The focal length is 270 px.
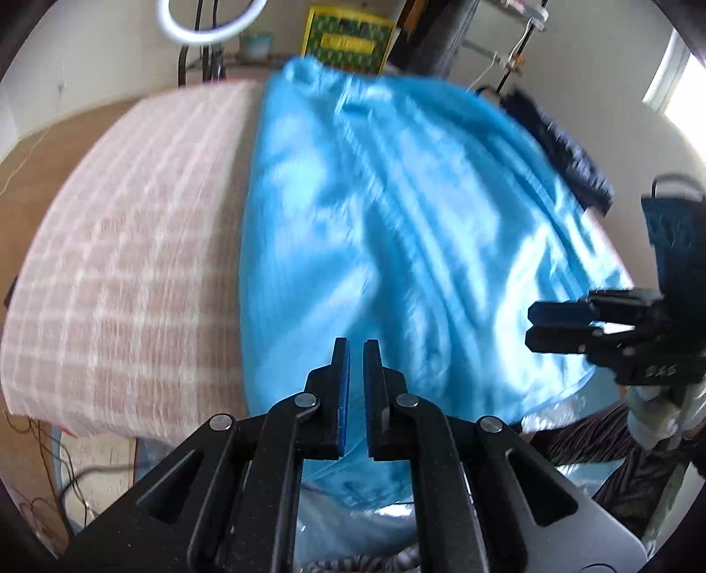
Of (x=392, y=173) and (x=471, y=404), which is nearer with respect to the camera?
(x=471, y=404)

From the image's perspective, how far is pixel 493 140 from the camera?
0.441m

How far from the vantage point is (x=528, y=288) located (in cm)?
26.6

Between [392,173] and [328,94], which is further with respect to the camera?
[328,94]

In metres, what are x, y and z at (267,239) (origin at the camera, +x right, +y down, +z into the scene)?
(-0.062, -0.029, 0.186)

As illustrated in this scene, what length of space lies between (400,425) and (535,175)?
1.754 feet

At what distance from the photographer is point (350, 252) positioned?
8.44 inches

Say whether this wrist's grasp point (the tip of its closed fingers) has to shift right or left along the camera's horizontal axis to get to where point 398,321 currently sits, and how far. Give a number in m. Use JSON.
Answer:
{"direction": "right", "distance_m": 0.031}

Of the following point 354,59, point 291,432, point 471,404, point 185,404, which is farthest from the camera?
point 354,59

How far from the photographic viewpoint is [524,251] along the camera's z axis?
0.296 m

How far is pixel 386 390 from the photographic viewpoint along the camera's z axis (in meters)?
0.085

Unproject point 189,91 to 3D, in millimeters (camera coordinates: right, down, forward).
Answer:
(-317, -364, 356)

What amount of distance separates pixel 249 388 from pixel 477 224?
30.1 centimetres

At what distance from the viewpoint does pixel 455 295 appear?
227 mm

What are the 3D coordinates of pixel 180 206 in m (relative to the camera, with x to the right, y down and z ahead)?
(-0.160, -0.068, 0.206)

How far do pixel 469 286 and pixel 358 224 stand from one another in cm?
11.7

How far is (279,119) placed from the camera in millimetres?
280

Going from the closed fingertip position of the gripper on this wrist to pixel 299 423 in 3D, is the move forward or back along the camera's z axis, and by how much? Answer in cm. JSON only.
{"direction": "back", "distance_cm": 6.2}

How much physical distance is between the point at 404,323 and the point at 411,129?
14.48 inches

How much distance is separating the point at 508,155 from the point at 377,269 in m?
0.409

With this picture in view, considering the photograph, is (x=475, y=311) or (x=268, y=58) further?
(x=268, y=58)

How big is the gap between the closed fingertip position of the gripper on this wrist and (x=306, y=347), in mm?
40

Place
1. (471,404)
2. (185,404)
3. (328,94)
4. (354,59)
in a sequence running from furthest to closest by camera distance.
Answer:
(354,59)
(328,94)
(471,404)
(185,404)

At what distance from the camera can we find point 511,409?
166mm

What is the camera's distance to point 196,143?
0.260m

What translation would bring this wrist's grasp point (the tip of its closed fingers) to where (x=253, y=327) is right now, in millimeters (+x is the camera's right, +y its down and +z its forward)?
(-61, -7, 23)

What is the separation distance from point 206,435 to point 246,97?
483mm
